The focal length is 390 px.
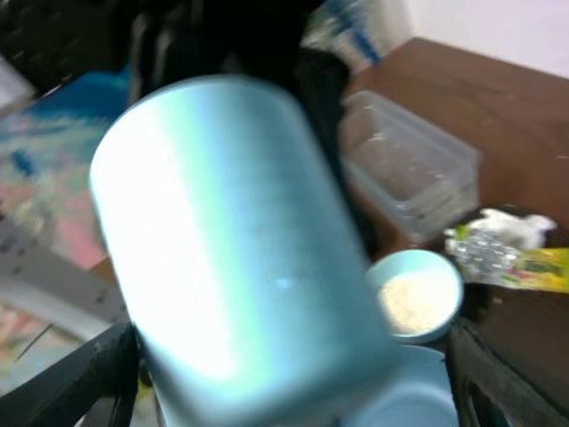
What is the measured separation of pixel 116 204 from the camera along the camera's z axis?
0.100 meters

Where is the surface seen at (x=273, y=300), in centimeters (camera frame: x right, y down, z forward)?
(-0.2, 1.8, 7.9)

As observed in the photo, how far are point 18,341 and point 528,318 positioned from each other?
1.250 meters

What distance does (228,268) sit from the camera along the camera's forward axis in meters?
0.083

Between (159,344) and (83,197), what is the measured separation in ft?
3.225

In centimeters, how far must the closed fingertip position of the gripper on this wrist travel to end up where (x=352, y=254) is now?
2.8

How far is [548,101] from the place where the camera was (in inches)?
24.48

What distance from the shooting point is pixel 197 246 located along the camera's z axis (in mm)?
86

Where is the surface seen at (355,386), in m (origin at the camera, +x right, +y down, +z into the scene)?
(0.015, 0.035, 0.079)

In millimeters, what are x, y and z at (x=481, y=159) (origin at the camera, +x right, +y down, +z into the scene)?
(316, -86, 605)

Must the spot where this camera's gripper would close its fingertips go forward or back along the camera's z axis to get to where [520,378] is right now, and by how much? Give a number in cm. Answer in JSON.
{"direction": "back", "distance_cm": 2.9}

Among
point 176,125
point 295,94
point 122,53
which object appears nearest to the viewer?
point 176,125

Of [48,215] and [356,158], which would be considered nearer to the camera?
[356,158]

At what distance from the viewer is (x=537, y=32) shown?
642mm

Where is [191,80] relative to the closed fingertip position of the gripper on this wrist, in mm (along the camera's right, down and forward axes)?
(-38, -85, 52)

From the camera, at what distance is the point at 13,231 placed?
1.265ft

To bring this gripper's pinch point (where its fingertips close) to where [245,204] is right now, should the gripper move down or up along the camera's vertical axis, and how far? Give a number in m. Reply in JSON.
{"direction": "up", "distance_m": 0.036}

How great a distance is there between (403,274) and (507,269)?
0.405ft

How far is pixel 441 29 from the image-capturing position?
2.870ft

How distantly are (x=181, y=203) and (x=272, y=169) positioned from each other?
0.076 ft

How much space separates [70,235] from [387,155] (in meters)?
0.805

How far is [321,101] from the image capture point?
0.499 feet

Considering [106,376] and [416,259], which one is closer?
[106,376]

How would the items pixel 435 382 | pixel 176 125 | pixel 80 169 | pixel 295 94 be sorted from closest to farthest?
pixel 176 125 → pixel 295 94 → pixel 435 382 → pixel 80 169

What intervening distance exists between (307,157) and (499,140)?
622 millimetres

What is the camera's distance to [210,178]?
9.1 centimetres
